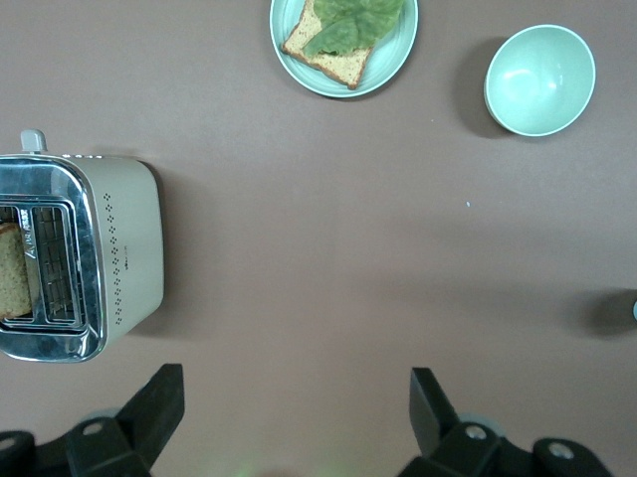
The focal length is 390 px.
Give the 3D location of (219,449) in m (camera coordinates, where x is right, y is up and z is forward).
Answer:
(-0.183, -0.372, 0.687)

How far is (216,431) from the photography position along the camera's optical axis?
2.231 ft

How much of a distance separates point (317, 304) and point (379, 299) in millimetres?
100

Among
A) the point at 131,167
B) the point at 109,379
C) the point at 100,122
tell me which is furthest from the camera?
the point at 109,379

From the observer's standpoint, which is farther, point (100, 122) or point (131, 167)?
point (100, 122)

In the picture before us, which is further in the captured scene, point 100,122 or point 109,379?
point 109,379

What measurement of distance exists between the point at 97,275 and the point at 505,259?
0.560m

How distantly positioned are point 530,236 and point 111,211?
581mm

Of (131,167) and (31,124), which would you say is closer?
(131,167)

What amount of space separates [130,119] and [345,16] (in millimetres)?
348

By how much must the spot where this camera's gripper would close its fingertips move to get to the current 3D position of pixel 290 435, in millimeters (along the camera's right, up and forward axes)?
(-45, -276, 508)

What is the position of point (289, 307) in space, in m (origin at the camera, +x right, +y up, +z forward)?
(-0.053, -0.105, 0.625)

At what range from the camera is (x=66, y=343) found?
467mm

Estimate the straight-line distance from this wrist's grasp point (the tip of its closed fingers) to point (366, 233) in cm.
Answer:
44.2

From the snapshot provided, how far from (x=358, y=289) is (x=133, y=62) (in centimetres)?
48.0

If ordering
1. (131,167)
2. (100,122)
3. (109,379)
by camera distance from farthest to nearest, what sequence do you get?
(109,379) → (100,122) → (131,167)

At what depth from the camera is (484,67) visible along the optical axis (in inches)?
21.05

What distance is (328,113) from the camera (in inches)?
22.06

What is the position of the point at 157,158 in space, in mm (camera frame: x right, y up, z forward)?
(-251, 130, 589)

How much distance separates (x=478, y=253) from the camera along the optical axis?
58.8 cm

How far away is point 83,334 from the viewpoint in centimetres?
46.5

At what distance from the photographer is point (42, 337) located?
1.527 ft

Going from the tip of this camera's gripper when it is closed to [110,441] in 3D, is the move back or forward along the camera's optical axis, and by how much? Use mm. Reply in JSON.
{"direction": "back", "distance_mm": 66}

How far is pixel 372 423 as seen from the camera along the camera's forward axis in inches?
25.90

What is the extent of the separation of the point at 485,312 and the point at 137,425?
1.921 feet

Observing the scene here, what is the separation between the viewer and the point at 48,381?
679 mm

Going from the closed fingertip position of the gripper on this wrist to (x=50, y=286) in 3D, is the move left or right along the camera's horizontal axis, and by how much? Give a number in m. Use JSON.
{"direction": "left", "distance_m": 0.319}
